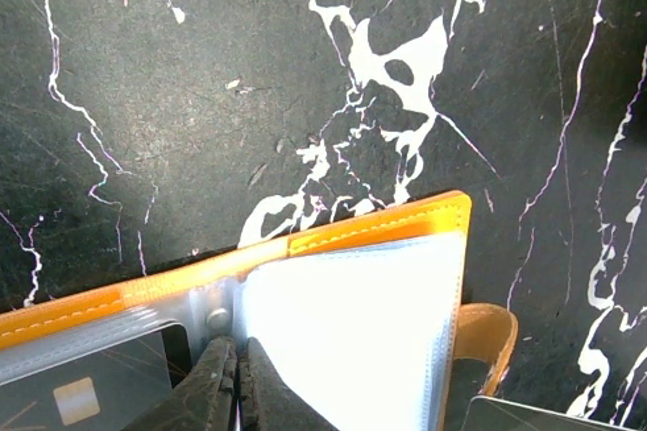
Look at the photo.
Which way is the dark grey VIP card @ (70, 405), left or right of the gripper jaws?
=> Easy: left.
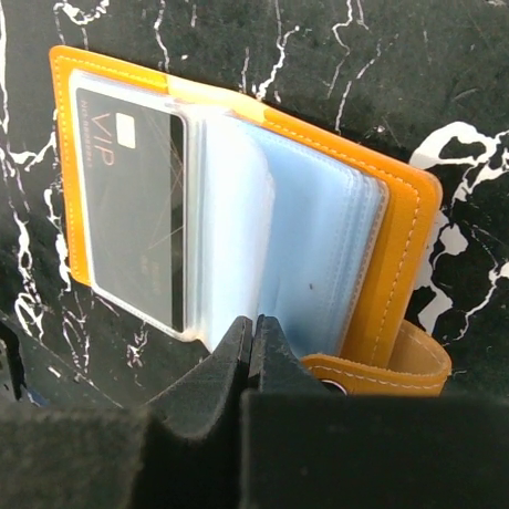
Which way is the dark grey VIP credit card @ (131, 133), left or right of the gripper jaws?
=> Easy: left.
